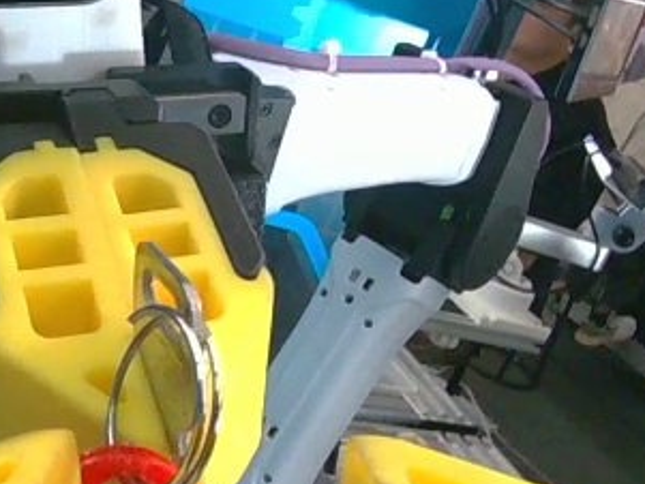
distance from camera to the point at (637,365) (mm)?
3836
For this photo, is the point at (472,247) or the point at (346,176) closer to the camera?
point at (346,176)
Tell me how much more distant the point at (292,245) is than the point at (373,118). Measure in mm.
469
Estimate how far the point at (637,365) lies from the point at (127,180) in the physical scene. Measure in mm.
3970
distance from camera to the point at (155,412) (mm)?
112
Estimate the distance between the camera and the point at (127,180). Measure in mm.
142
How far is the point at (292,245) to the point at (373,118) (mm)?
475
